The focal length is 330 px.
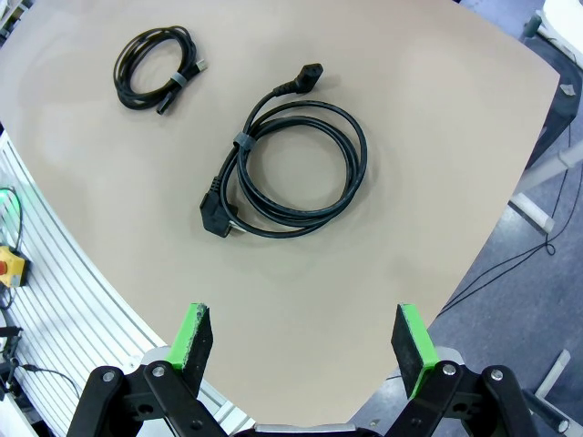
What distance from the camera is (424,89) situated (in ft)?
1.13

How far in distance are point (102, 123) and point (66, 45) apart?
281 mm

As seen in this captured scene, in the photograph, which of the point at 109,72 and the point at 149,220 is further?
the point at 109,72

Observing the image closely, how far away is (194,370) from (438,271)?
285 mm

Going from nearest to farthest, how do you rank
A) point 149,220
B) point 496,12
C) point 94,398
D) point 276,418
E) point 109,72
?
point 94,398 → point 276,418 → point 149,220 → point 109,72 → point 496,12

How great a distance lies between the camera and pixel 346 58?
1.201ft

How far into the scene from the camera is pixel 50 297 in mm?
580

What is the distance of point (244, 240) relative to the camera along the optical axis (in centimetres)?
36.0

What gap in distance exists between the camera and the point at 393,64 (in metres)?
0.35

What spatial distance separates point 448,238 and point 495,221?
0.06m

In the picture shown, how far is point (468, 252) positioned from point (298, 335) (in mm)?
203

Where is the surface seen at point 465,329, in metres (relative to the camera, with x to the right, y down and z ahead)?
(0.673, 0.401, 1.111)

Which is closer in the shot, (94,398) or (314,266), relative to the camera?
(94,398)

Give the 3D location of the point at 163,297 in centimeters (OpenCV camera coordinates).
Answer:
(-15.6, 8.6, 37.0)

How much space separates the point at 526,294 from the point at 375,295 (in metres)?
1.16

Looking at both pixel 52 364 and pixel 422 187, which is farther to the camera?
pixel 52 364

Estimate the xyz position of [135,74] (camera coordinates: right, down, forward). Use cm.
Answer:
(-24.0, -23.2, 42.4)

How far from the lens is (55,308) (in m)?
0.57

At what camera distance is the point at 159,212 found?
384 mm

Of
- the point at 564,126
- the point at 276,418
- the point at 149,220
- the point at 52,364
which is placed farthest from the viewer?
the point at 564,126

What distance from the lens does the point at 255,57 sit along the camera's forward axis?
0.39 meters

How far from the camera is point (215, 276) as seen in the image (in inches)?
14.23

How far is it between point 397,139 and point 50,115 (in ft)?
1.89
